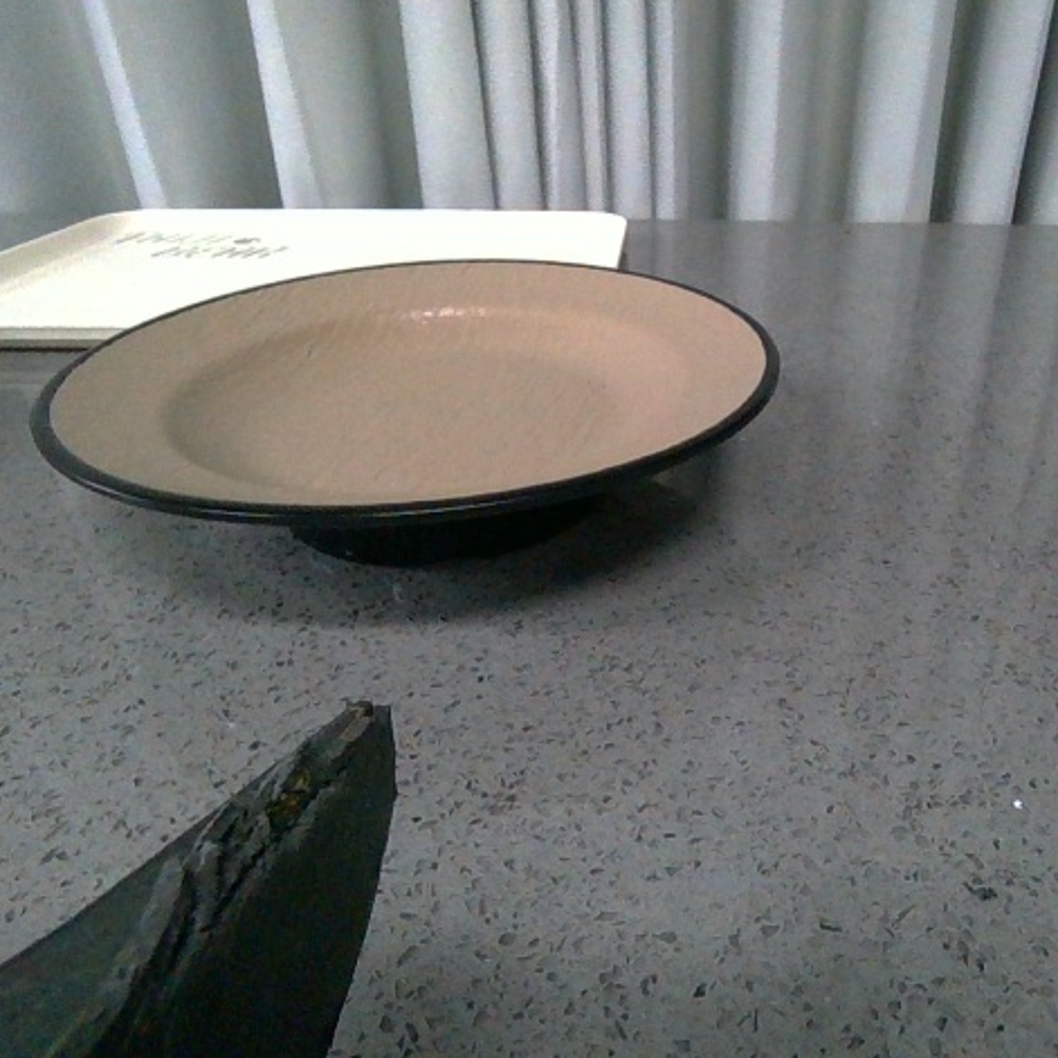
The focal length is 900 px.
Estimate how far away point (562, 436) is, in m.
0.300
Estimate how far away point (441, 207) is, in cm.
71.0
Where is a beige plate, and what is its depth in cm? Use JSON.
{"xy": [414, 382], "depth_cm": 34.1}
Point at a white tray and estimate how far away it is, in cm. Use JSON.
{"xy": [77, 286], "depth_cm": 54.5}
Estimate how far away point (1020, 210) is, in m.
0.720
